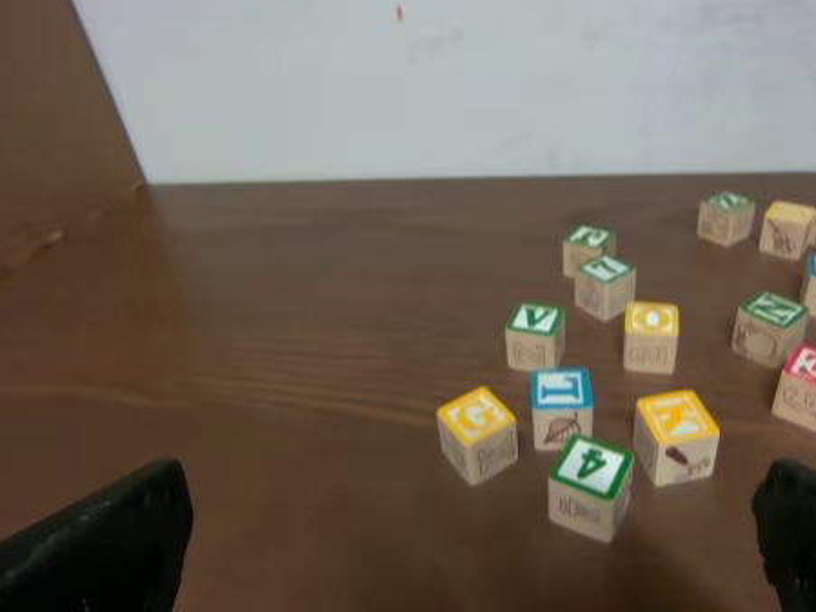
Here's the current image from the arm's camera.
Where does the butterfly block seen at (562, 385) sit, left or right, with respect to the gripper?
For the butterfly block seen at (562, 385), it's right.

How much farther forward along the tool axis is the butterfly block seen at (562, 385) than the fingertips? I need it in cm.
About 18.1 cm, forward only.

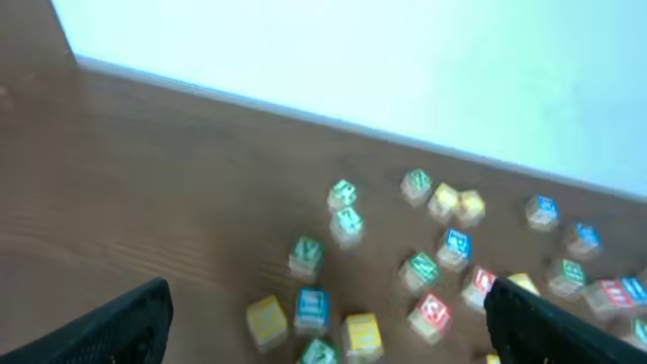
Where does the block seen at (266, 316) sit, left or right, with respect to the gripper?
For the block seen at (266, 316), it's left.

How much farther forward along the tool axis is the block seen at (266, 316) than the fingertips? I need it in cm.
About 15.6 cm, forward only.

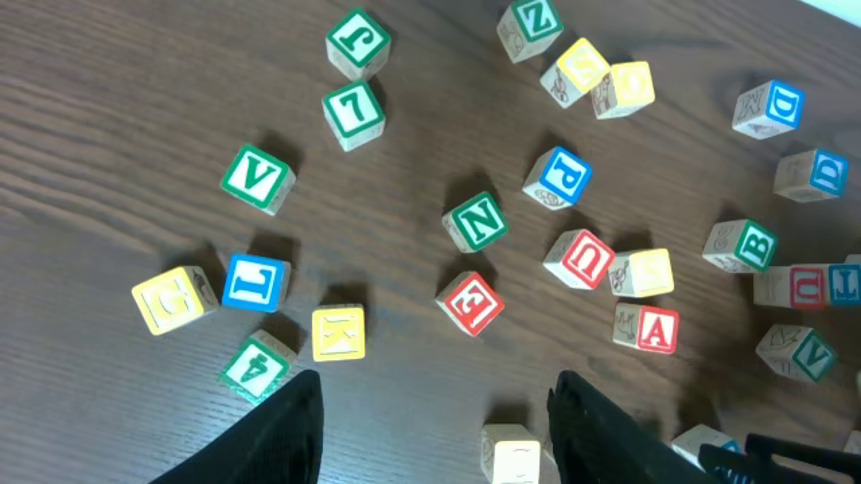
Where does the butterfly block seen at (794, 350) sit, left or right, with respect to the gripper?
For the butterfly block seen at (794, 350), it's right.

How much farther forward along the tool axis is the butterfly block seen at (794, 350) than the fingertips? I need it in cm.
About 17.8 cm, forward only.

